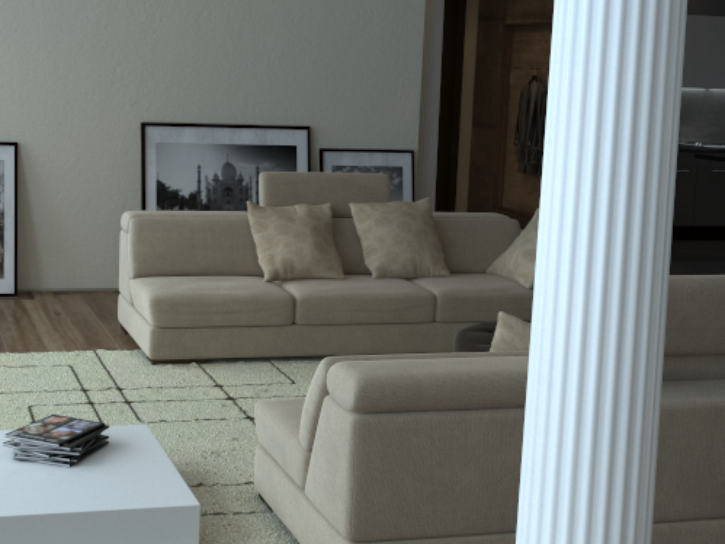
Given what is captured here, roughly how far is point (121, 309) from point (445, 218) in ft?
6.48

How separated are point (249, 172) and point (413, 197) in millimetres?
1220

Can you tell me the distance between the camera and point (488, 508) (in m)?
3.87

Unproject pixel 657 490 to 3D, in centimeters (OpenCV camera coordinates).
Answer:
(89, 66, 407)

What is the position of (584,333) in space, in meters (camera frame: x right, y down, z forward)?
(0.28, 0.08, 1.67)

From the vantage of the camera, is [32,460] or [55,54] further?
[55,54]

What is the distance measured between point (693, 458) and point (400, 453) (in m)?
0.97

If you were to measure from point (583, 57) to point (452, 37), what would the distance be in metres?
10.9

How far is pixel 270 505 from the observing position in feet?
14.6

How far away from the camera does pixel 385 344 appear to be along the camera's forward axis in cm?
693

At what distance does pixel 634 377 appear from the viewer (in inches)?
66.5

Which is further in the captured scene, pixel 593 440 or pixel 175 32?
pixel 175 32

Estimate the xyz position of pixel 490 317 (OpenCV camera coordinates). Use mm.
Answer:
(689, 245, 7107)

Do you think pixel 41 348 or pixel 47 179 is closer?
pixel 41 348

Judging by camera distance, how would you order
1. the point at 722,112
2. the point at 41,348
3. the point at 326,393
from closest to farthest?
the point at 326,393 → the point at 41,348 → the point at 722,112

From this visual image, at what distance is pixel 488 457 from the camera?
3845 mm

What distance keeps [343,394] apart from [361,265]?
363 centimetres

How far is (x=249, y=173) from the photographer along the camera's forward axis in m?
8.71

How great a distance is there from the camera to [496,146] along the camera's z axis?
1204cm

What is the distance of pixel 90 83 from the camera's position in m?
8.32

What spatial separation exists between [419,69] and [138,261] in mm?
3032

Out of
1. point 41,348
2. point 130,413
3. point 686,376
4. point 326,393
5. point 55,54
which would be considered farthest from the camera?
point 55,54

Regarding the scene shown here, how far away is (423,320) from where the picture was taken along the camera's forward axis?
22.9 feet
